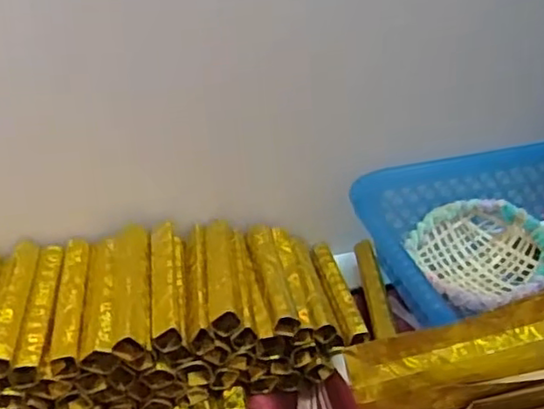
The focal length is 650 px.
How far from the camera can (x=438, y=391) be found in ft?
1.239

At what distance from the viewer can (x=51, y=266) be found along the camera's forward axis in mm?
508

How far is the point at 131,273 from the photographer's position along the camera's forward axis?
489mm

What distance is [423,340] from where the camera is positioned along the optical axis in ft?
1.271

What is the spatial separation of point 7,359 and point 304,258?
25.5cm

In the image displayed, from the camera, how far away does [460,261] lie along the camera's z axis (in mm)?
577

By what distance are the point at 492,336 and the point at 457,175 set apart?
0.784ft

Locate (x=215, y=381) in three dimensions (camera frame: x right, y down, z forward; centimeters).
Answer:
(-4.1, 13.1, 47.7)

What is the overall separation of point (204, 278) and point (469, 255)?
247 millimetres

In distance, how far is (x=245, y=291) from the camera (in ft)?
1.652

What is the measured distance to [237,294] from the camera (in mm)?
478

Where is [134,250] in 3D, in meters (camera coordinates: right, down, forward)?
(-0.103, 0.037, 0.510)

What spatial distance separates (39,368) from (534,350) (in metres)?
0.317

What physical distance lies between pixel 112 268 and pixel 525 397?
1.006 feet

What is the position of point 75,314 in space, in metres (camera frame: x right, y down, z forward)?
(-0.137, 0.078, 0.466)

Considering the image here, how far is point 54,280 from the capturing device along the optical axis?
494 mm

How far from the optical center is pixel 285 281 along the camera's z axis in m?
0.507
